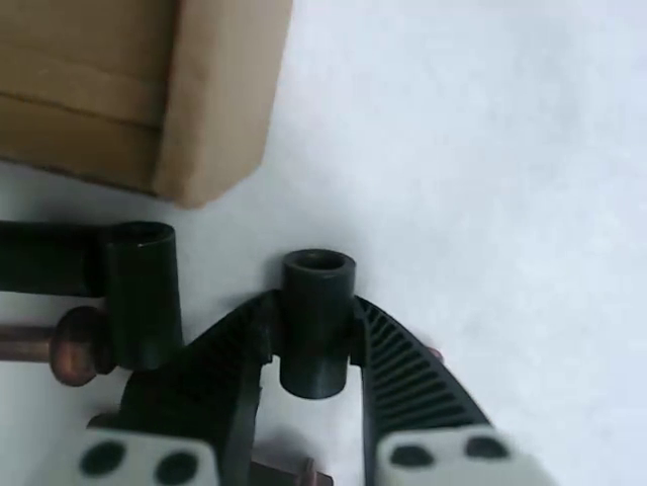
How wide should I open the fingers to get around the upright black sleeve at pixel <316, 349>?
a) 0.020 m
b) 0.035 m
a)
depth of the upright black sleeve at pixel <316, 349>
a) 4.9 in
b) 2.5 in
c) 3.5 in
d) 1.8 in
a)
